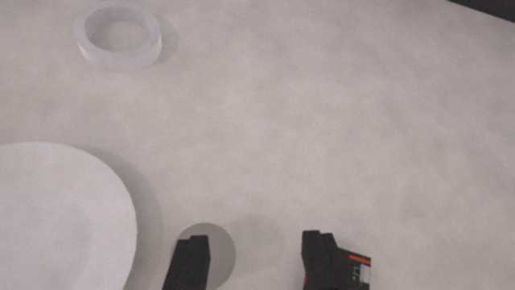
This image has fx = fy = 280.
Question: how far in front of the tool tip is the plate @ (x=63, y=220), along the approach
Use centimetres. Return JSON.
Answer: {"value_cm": 11.7}

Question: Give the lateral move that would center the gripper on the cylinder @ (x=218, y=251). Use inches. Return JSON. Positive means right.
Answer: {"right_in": -1.1}

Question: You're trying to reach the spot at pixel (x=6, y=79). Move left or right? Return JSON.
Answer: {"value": "left"}

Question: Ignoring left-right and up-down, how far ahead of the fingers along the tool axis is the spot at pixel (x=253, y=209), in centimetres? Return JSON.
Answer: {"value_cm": 15.7}

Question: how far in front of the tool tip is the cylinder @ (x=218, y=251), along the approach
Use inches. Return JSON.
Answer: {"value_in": 2.9}

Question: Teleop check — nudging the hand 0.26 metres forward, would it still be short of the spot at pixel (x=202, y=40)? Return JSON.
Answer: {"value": true}

